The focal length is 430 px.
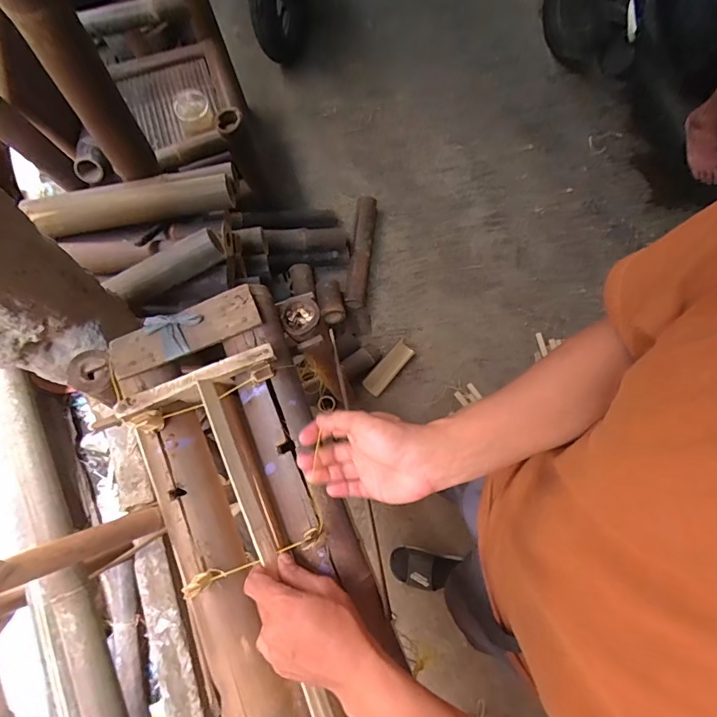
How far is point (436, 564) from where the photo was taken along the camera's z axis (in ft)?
4.413

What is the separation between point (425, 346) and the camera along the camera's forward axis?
5.041 feet

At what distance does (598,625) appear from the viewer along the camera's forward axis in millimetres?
270

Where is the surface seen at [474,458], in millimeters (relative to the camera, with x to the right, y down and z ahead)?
(102, 88, 380)

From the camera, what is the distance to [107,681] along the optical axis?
854mm

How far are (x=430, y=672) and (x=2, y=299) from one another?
4.641ft

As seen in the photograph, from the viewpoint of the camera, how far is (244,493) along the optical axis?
0.465 meters

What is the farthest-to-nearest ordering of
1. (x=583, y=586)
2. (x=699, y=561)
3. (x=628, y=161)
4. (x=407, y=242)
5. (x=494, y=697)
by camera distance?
1. (x=628, y=161)
2. (x=407, y=242)
3. (x=494, y=697)
4. (x=583, y=586)
5. (x=699, y=561)

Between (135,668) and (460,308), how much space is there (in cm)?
159.1

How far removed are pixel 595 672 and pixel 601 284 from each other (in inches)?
67.11

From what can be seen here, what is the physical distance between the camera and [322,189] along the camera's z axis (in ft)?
5.581

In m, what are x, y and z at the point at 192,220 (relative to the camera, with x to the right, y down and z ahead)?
(-0.361, -0.302, 0.940)

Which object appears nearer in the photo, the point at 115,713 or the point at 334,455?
the point at 334,455

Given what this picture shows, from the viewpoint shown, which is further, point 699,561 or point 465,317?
point 465,317

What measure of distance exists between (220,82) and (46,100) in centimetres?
57.5

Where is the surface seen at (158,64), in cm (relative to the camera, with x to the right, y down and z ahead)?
(-64.0, -93.8, 137.7)

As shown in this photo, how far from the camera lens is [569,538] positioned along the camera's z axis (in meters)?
0.323

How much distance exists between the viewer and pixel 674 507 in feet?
0.736

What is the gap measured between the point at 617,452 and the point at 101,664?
1045 mm

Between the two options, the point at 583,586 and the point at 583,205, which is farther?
the point at 583,205

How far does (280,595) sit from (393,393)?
3.574 feet

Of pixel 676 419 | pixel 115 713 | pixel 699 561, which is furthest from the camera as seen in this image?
pixel 115 713

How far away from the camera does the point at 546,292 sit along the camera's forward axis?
1648 mm
